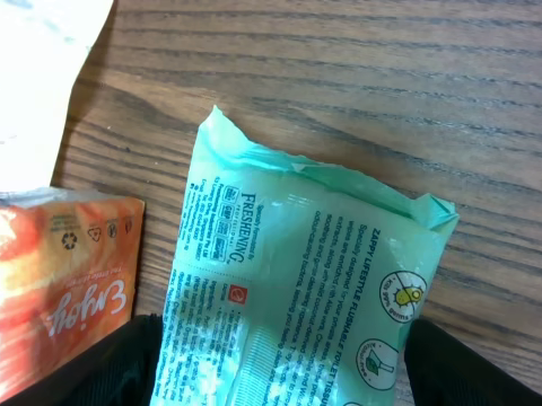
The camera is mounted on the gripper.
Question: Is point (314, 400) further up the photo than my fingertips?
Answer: no

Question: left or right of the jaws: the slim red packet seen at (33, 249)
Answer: left

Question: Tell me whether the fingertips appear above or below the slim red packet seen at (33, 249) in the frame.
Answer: below

